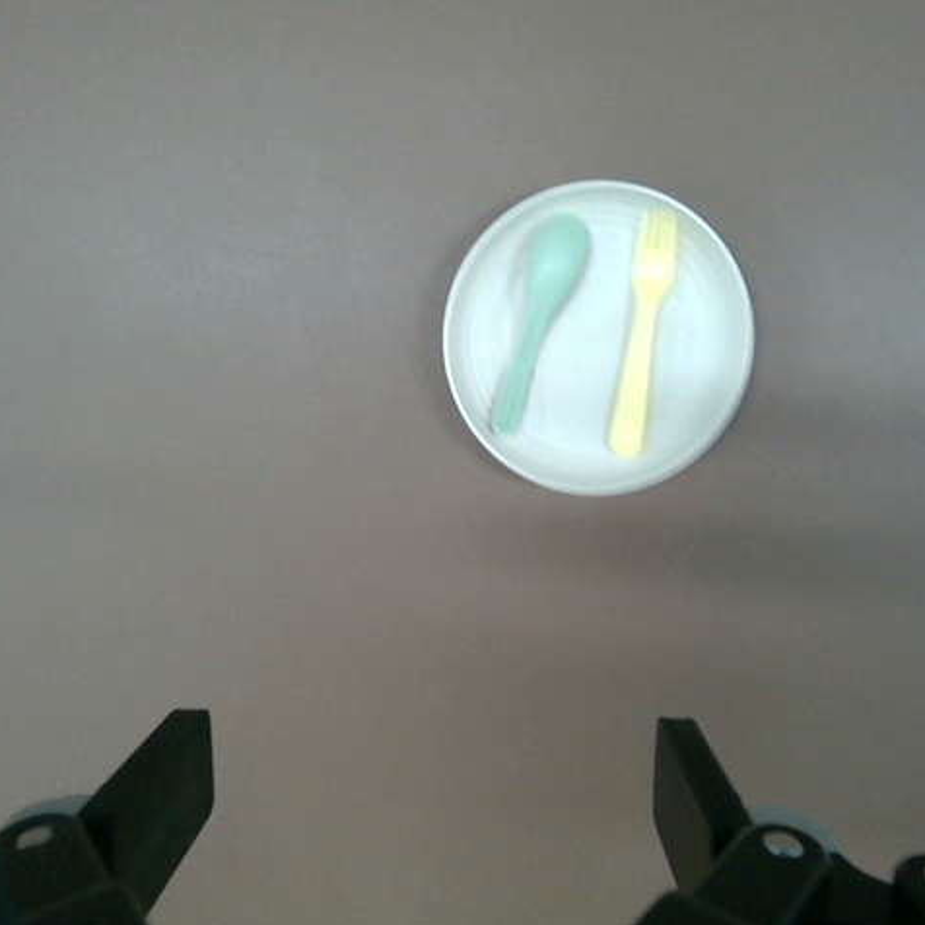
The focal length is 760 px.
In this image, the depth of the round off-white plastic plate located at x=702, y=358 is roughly 50.6 cm.
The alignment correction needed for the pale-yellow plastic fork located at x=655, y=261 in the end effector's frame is 12.3 cm right and 17.2 cm up.
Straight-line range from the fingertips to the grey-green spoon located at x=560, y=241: 38.6 cm.
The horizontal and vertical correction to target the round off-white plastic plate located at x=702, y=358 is 15.8 cm right and 11.0 cm up.
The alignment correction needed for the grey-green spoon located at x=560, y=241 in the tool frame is 6.0 cm right and 18.3 cm up.
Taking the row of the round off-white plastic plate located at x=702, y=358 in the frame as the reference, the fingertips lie below it.
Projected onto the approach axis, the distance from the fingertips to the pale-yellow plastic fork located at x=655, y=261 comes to 34.3 cm.
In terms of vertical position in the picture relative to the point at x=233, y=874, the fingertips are further up.
